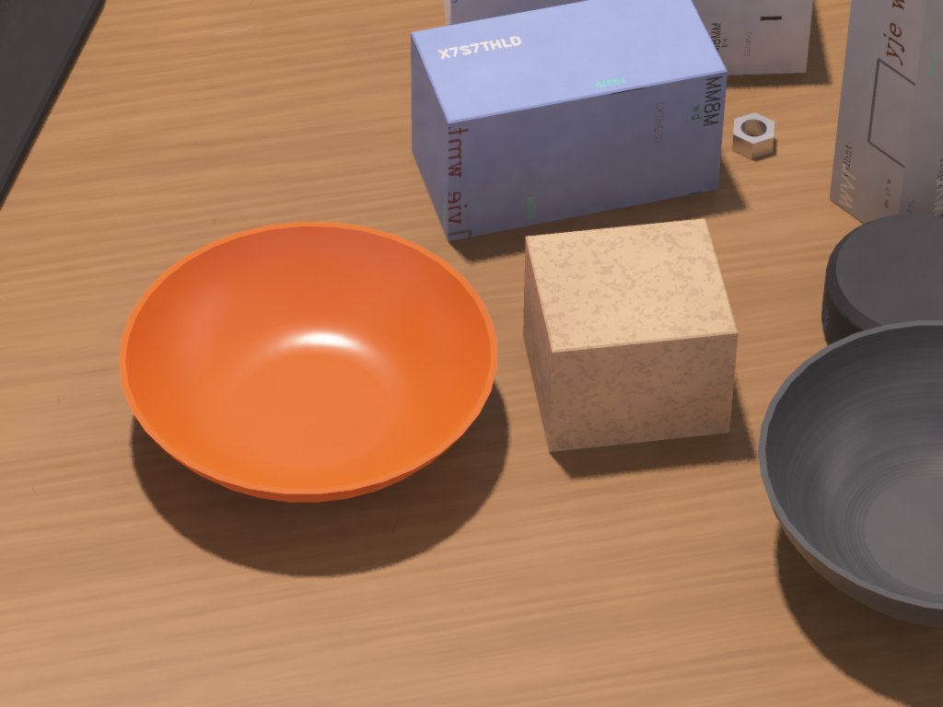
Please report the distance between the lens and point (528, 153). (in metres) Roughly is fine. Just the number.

1.6

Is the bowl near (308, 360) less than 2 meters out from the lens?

Yes.

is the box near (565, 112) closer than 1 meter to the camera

No.

